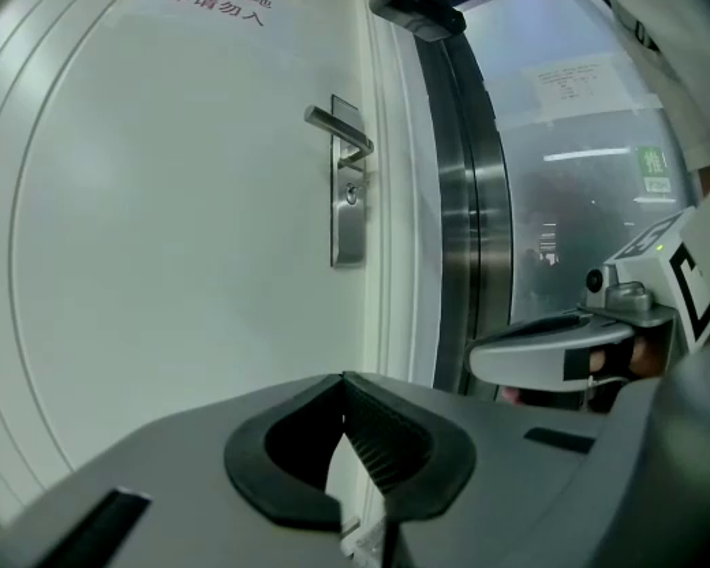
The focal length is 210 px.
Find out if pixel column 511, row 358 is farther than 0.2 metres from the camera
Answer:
no
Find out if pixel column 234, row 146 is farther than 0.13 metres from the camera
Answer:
yes
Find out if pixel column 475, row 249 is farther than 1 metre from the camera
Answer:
no
